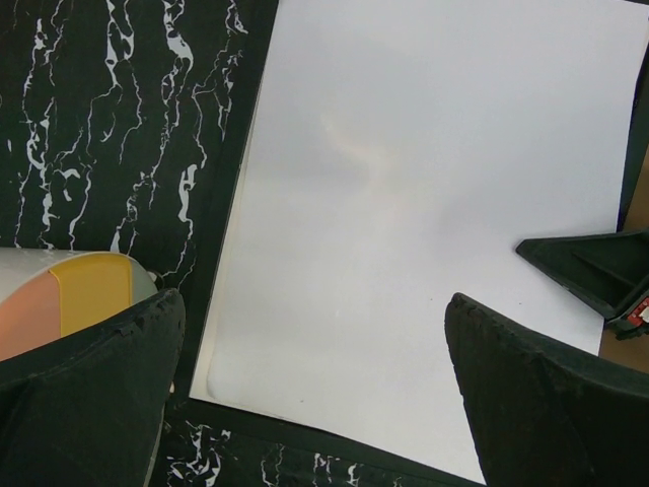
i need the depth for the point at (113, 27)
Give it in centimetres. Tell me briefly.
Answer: The camera is 38.9 cm from the point at (113, 27).
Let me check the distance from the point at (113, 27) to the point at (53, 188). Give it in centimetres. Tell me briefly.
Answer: It's about 15.5 cm.
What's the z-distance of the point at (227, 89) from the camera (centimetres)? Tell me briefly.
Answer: The depth is 39.0 cm.
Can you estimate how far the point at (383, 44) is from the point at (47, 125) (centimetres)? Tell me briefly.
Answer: I get 31.2 cm.
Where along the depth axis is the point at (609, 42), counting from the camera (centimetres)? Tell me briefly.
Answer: I'd estimate 36.0 cm.
